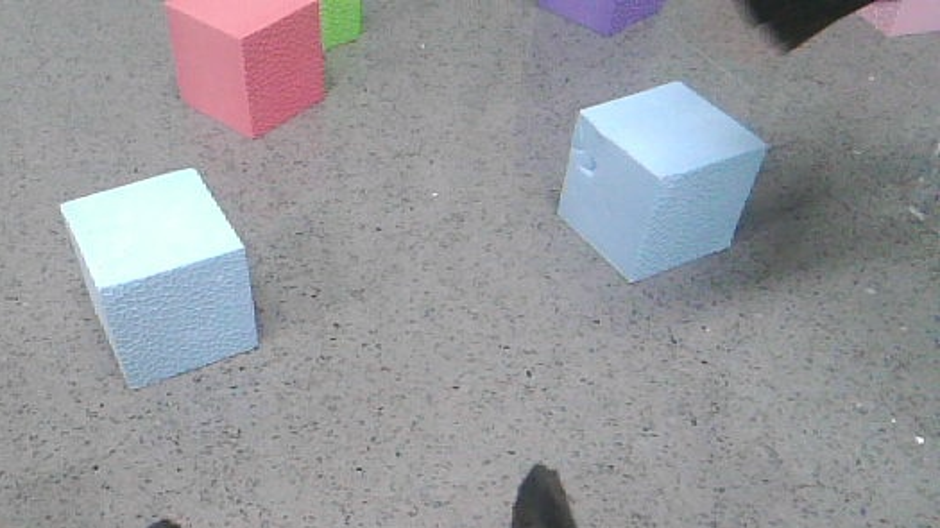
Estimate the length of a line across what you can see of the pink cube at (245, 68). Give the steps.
Real size ≈ 8.4 cm
Opposite edges: (176, 68), (323, 68)
Size in the image = 323 - 176 = 147 px
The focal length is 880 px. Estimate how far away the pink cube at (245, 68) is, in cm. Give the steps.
Depth = focal length * real size / size in the image = 880 * 8.4 / 147 = 50.3 cm
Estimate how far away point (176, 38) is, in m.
0.493
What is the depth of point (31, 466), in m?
0.350
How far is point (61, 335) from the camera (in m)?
0.398
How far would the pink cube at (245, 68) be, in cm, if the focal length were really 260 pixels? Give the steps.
Depth = focal length * real size / size in the image = 260 * 8.4 / 147 = 14.9 cm
